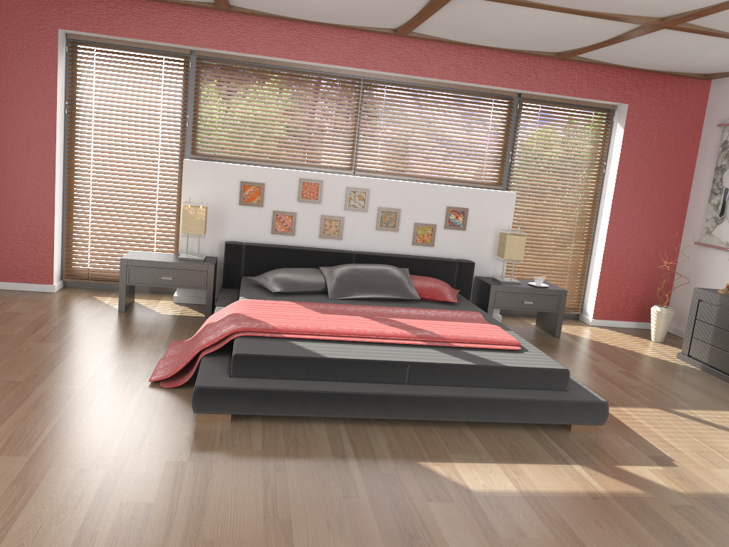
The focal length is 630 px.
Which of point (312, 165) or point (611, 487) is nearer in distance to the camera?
point (611, 487)

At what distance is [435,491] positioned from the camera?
2.63m

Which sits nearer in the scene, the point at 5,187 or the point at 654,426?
the point at 654,426

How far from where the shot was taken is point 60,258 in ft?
17.7

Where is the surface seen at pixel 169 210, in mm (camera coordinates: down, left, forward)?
(-547, 1697, 5483)

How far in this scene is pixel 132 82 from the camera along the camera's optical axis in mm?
5224

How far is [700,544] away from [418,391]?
138 cm

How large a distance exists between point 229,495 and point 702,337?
4.10m

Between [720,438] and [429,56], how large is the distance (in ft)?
12.0

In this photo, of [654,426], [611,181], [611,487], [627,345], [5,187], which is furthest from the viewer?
[611,181]

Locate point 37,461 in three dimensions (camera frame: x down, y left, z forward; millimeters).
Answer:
(759, 1318, 2543)

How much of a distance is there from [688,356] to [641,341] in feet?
1.92

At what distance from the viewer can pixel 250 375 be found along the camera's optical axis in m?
3.21

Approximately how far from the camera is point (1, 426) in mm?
2813

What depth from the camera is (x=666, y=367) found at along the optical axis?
193 inches

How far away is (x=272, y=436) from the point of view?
2988 millimetres

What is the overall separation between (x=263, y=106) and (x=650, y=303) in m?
4.15

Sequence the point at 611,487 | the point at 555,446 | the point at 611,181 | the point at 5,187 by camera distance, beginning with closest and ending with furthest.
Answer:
1. the point at 611,487
2. the point at 555,446
3. the point at 5,187
4. the point at 611,181

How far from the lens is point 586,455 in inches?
124

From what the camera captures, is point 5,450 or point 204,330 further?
point 204,330

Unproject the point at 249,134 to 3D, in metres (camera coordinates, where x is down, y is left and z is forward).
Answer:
(-1.20, 0.99, 5.46)

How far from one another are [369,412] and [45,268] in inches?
135

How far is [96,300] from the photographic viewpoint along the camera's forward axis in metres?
5.16
